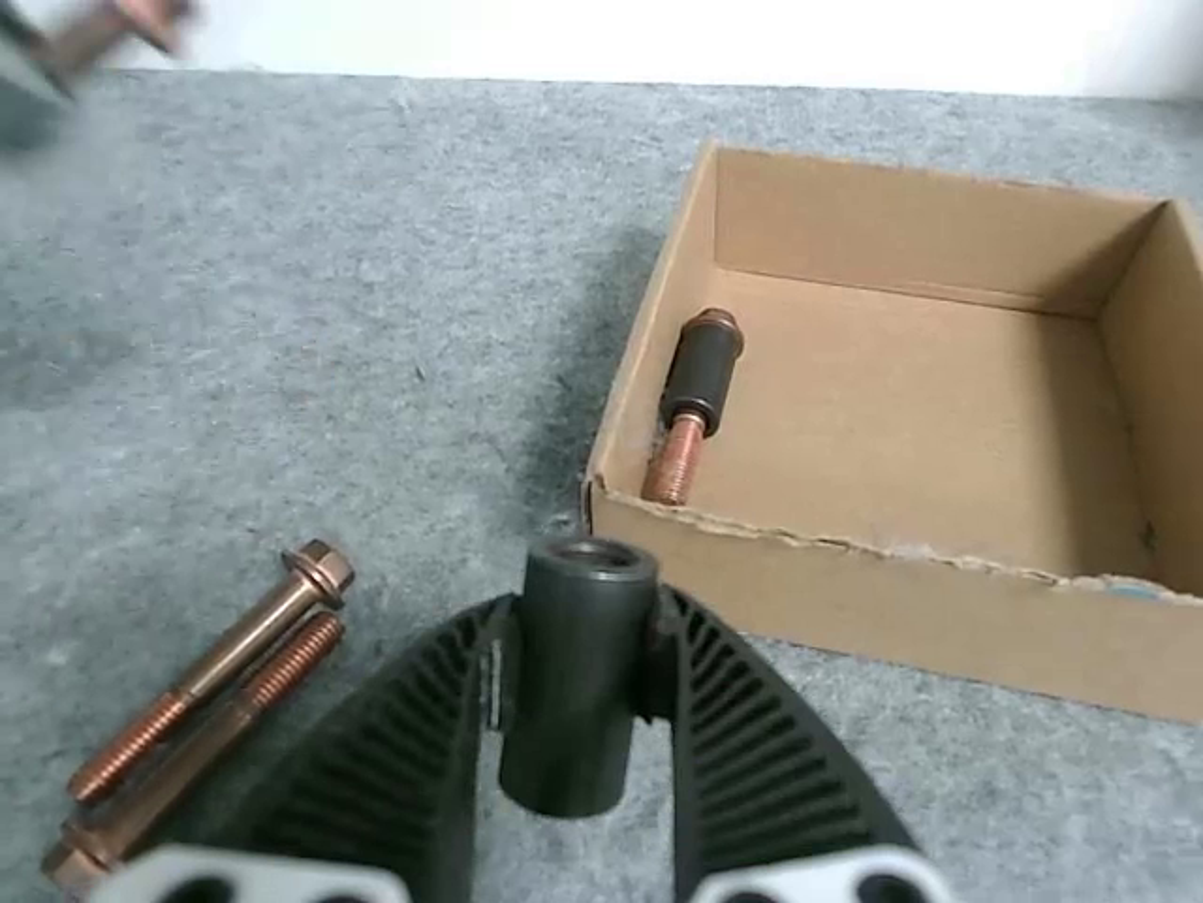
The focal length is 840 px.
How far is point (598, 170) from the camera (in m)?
0.365
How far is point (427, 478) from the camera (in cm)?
24.7
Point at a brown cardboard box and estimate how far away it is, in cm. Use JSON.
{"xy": [884, 593], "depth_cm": 18.5}
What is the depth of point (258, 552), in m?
0.229
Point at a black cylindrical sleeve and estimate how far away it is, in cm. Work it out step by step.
Location: (574, 706)
Endpoints: (540, 814), (608, 540)
Size in pixels = sqrt((608 - 540)**2 + (814 - 540)**2) = 282 px
Physical size ~ 3.7 cm
Distance = focal length * physical size / size in pixels = 840 * 3.7 / 282 = 11.0 cm
